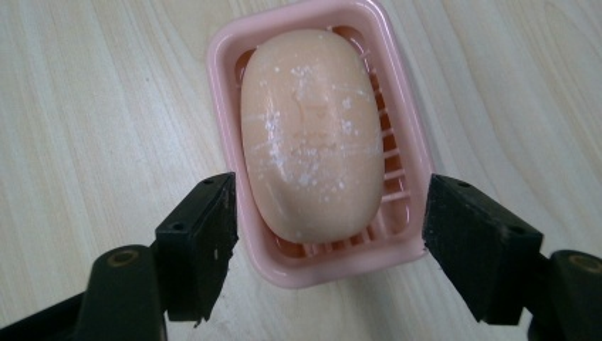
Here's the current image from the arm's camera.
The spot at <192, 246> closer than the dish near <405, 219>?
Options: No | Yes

Yes

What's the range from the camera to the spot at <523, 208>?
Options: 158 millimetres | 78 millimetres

158 millimetres

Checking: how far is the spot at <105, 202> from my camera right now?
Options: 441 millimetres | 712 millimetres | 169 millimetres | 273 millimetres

169 millimetres

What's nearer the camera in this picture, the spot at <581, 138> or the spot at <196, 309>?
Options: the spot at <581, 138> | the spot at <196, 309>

the spot at <196, 309>

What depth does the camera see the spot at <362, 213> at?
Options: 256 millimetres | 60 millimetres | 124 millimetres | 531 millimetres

124 millimetres

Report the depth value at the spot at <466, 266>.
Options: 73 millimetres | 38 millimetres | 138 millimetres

73 millimetres

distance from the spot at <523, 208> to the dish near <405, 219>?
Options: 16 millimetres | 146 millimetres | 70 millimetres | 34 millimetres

70 millimetres

